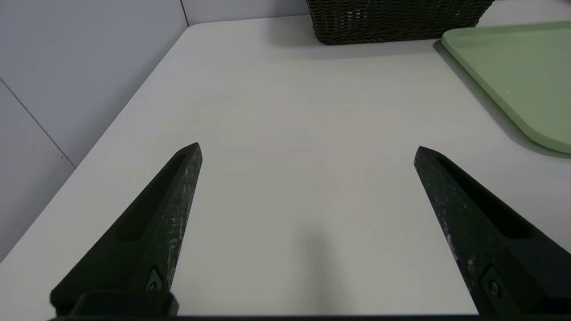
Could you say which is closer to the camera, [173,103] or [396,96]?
[396,96]

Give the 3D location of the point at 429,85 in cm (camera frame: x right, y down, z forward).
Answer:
(16.9, -8.9, 33.4)

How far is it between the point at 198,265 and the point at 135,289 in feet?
0.453

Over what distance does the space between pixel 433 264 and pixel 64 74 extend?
0.373 meters

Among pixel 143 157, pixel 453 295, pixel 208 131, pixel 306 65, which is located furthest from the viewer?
pixel 306 65

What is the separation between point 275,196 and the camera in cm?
23.2

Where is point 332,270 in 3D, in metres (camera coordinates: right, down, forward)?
(0.030, 0.069, 0.183)

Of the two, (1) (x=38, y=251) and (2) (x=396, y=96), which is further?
(2) (x=396, y=96)

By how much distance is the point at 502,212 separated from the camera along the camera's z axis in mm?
83

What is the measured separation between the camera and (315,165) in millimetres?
255

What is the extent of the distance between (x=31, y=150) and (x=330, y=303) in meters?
0.284

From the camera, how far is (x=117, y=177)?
0.870 ft

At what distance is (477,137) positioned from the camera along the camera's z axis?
26.2 centimetres

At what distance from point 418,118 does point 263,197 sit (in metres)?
0.179

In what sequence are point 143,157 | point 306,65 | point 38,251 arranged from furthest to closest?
point 306,65, point 143,157, point 38,251

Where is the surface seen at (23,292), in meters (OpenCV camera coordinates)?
(-0.173, 0.087, 0.189)

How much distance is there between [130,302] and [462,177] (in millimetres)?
103

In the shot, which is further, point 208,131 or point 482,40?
point 482,40

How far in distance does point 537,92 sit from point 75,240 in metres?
0.456

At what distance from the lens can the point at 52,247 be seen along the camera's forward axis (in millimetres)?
214

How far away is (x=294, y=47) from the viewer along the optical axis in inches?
17.66

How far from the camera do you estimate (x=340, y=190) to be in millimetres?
231

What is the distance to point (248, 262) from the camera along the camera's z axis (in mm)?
192
